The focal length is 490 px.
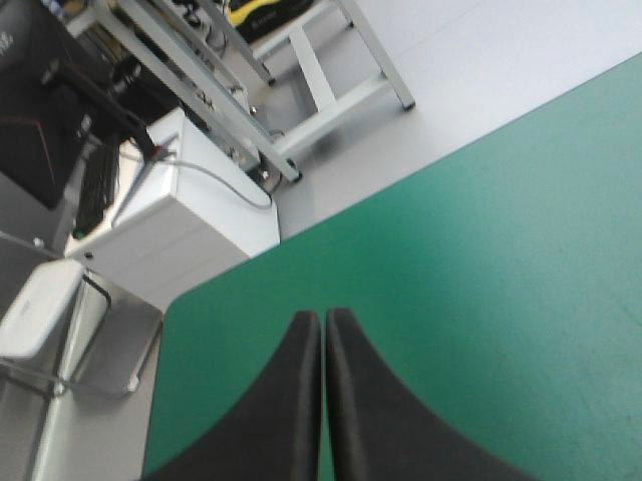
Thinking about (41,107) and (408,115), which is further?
(408,115)

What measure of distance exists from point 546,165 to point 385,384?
461 millimetres

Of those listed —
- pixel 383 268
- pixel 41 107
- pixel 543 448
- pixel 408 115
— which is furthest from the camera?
pixel 408 115

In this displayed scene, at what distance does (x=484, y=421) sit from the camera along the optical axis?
1.267 ft

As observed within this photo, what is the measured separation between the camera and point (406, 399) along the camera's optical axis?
0.258 feet

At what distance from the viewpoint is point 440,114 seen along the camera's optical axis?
161.7 centimetres

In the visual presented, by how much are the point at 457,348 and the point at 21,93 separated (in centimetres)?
115.3

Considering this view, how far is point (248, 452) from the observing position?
64 millimetres

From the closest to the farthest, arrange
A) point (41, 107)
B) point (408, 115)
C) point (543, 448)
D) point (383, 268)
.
point (543, 448), point (383, 268), point (41, 107), point (408, 115)

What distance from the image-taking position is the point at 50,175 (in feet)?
3.908

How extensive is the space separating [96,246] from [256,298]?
0.836 m

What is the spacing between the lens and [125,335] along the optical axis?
6.801 feet

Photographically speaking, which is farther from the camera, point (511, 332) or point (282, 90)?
point (282, 90)

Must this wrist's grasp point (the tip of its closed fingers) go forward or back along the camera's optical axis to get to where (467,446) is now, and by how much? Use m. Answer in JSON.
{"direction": "back", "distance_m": 0.054}

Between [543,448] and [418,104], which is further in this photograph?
[418,104]

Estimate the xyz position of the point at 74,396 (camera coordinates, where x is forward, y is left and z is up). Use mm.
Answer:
(2028, 981, -732)

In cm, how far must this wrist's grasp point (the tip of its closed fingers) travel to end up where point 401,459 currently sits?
5.9

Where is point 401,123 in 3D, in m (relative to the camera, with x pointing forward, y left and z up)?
(1.699, -0.289, 0.316)

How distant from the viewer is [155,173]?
1.302 meters

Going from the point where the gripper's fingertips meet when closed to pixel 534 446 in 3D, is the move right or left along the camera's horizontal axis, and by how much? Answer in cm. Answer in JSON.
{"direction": "right", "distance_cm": 15.3}

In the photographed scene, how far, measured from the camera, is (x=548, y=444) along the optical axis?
1.161 feet

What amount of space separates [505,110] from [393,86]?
39.9cm

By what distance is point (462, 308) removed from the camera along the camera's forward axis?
1.464 ft

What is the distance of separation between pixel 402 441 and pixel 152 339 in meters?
2.041

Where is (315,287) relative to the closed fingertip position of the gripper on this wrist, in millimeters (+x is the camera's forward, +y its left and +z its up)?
(439, 4, -49)

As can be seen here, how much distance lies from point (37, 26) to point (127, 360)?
1.252 meters

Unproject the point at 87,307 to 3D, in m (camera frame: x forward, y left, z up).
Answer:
(2.380, 1.091, -0.436)
